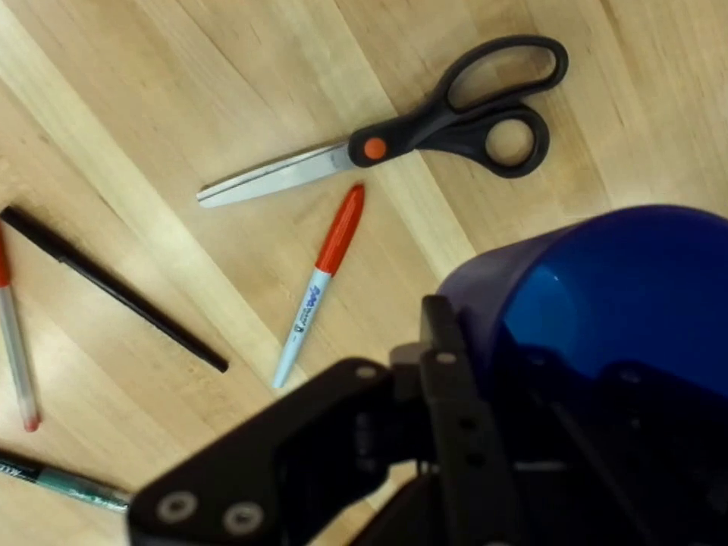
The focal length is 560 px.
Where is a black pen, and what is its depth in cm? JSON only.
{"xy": [110, 284], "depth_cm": 31.6}
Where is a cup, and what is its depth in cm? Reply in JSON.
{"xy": [694, 303], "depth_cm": 17.1}
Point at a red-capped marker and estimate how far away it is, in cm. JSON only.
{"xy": [315, 287], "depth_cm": 31.5}
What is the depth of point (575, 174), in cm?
30.0
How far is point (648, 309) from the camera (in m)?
0.19
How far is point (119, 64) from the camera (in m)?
0.27
